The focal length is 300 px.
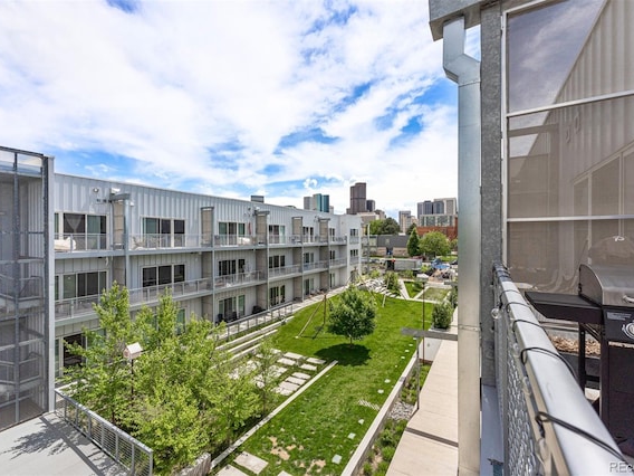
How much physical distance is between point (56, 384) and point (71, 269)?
13.6ft

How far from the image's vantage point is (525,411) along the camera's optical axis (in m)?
0.99

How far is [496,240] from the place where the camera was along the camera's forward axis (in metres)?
2.88

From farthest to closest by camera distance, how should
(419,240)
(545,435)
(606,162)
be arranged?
(419,240) > (606,162) > (545,435)

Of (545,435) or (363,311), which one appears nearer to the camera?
(545,435)

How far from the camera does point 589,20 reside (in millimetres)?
2544

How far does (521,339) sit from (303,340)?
16297mm

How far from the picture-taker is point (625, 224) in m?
2.36

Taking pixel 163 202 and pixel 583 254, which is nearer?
pixel 583 254

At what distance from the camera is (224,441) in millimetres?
8450

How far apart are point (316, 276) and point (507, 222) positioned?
24.7m

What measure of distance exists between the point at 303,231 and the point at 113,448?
18.3 meters

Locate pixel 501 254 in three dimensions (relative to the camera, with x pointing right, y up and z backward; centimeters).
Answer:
(177, -16, -285)

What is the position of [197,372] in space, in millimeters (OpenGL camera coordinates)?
(-3005, -3386, -7673)

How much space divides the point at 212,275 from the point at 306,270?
9.37m

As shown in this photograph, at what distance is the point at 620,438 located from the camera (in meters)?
1.84

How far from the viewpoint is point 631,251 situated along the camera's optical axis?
2.32 meters

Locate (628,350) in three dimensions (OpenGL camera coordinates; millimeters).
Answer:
(1984, -714, -1873)

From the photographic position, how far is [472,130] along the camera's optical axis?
2.90m

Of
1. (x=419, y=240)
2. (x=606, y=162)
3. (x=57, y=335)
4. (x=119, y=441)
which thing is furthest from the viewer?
(x=419, y=240)

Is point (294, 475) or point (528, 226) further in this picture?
point (294, 475)

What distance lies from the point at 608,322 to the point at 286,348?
14846mm

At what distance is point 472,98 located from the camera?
114 inches
